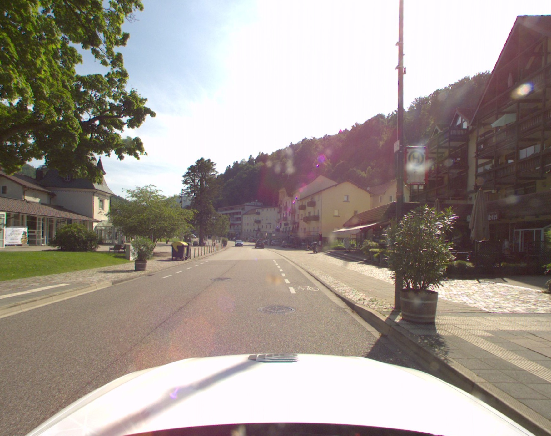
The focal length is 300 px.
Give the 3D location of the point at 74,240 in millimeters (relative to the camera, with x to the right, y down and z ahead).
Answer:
(-13658, 1558, 20102)

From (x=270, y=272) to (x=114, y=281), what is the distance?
6586 millimetres

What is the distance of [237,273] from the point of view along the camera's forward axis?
14.1 m

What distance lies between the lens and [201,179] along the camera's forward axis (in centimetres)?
5559

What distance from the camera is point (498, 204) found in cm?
2275

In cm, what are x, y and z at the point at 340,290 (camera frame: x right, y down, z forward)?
(194, 218, 915)

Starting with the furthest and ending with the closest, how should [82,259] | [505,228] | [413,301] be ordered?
1. [505,228]
2. [82,259]
3. [413,301]

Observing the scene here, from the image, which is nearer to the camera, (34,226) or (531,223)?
(531,223)

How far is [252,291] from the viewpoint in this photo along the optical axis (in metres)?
8.99

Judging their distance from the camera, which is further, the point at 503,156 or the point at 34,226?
the point at 34,226

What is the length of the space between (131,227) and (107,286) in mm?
18078

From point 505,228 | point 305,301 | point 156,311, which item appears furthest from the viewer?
point 505,228

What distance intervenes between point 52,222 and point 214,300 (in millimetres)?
38493

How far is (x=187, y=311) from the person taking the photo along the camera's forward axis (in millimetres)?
6490

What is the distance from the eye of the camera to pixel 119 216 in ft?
83.8

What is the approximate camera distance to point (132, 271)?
1481cm

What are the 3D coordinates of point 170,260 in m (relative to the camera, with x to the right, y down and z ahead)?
(-8.19, 3.26, 23.12)

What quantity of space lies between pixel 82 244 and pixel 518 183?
32496 millimetres

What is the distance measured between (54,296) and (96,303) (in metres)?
1.26

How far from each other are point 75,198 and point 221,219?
31.7 metres

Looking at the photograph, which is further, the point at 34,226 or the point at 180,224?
the point at 34,226

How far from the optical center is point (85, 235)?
21.0m

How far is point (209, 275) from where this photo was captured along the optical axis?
1325cm
